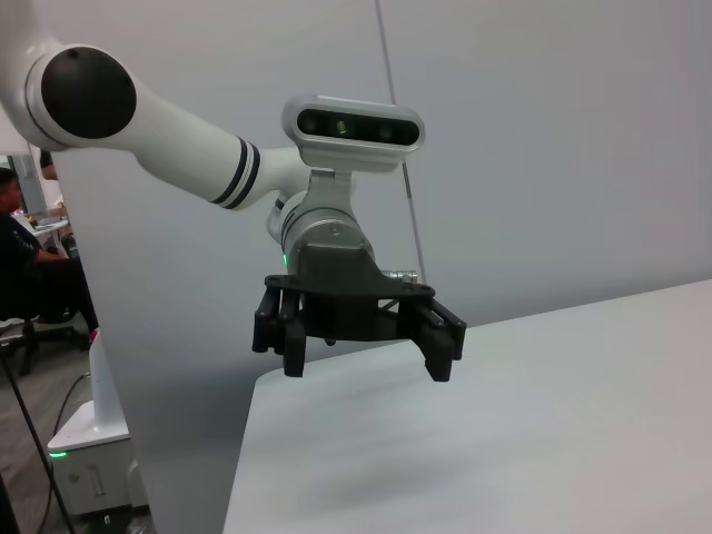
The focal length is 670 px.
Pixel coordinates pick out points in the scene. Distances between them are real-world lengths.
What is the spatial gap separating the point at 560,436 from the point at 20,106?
1.626 ft

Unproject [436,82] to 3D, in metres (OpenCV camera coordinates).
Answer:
(0.092, -0.234, 0.850)

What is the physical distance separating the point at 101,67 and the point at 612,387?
0.53 metres

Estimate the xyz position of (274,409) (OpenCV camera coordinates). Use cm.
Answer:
(-10.1, 15.9, 76.0)

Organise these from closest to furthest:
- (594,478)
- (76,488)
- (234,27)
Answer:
(594,478) < (234,27) < (76,488)

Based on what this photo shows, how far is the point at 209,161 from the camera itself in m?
0.53

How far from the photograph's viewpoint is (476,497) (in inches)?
20.91

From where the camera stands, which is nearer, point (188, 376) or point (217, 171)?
point (217, 171)

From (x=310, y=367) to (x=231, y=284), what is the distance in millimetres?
149

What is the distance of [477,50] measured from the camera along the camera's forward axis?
0.85 m

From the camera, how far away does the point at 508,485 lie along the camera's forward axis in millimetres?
538

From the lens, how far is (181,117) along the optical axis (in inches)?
20.31

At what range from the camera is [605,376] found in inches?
27.29

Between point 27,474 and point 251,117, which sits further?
point 27,474

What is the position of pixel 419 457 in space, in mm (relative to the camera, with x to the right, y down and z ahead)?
(50, 169, 602)

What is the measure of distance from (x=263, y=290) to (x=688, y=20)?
646 millimetres

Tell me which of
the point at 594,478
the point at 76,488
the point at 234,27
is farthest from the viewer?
the point at 76,488

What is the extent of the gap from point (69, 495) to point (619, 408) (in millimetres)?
2090

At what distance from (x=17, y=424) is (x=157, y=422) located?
2.41m

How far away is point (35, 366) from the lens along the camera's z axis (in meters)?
3.74

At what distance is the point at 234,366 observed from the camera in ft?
2.94

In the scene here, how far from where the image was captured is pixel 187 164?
1.708ft

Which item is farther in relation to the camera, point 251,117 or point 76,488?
point 76,488
